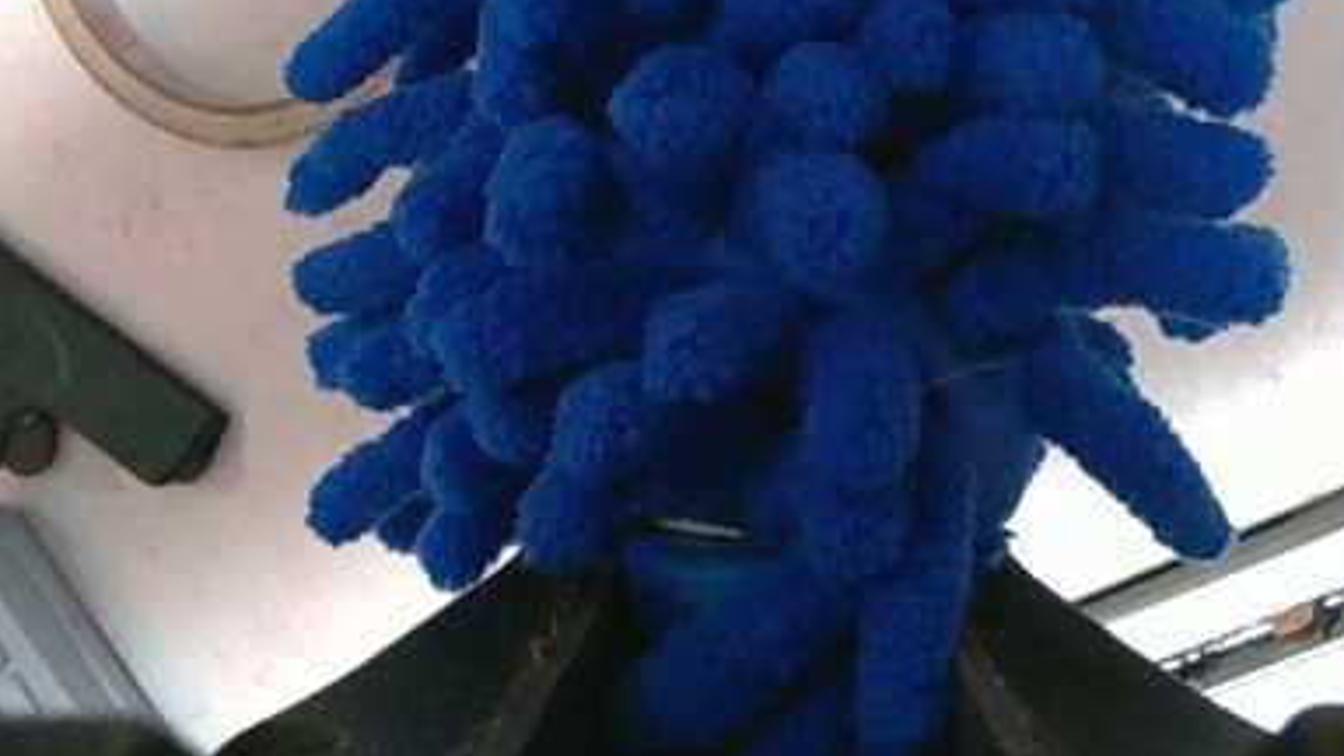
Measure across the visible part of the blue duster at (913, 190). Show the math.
Real size ≈ 8.4 cm
Opposite edges: (292, 190), (1258, 190)
Size in the image = 1258 - 292 = 966 px
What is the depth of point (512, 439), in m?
0.110
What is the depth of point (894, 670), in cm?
10.2
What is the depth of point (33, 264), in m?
0.288
